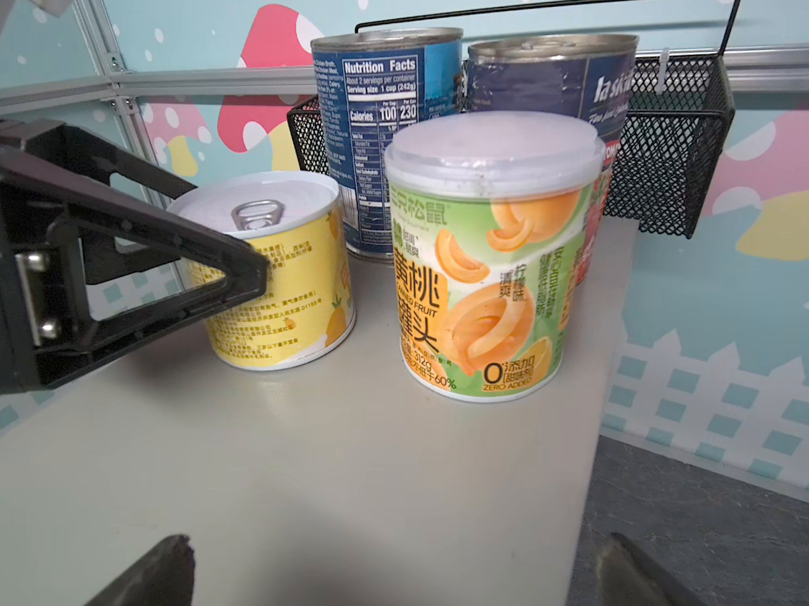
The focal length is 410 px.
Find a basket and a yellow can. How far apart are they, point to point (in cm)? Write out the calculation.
Basket: pixel (678, 119), depth ≈ 26.9 cm
Yellow can: pixel (275, 209), depth ≈ 17.3 cm
Offset across the image ≈ 24.8 cm
Depth offset = 26.9 − 17.3 = 9.6 cm
Straight-line distance = √(offset across the image² + depth offset²) = √(24.8² + 9.6²) = 26.6 cm
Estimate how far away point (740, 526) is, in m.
0.475
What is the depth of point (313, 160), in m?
0.430
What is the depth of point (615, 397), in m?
0.596
